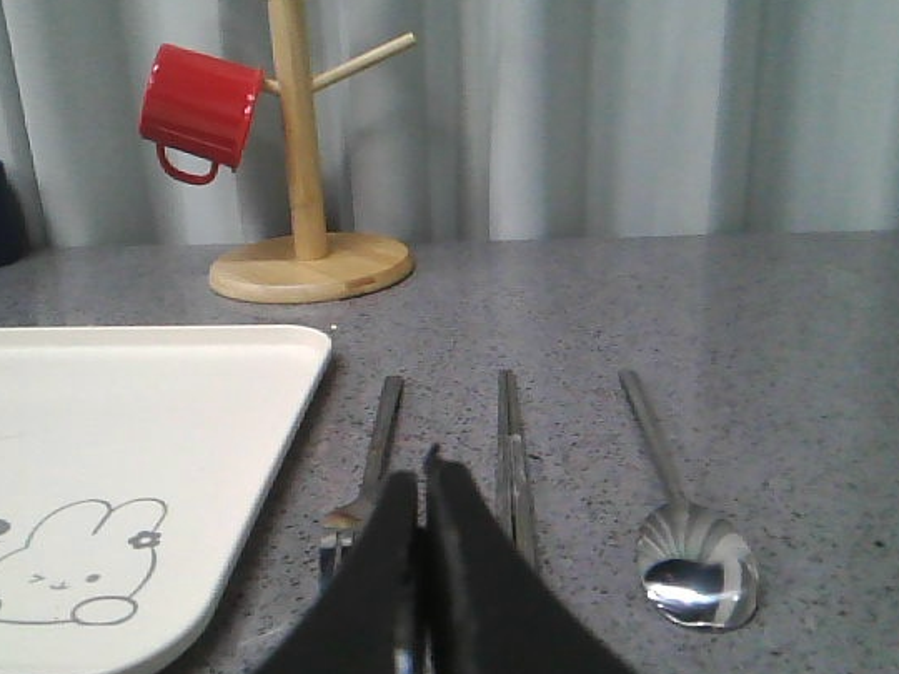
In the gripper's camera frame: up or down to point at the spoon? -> Down.
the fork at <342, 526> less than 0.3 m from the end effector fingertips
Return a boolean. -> True
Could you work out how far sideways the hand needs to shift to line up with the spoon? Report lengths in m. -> Right 0.087 m.
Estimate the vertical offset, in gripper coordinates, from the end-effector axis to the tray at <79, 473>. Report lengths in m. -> Down 0.119 m.
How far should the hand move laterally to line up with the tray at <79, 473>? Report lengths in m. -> Left 0.146 m.
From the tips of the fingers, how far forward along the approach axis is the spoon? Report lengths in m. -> Roughly 0.122 m.
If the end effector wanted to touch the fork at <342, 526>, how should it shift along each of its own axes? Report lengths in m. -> Left 0.028 m; down 0.099 m; forward 0.139 m.
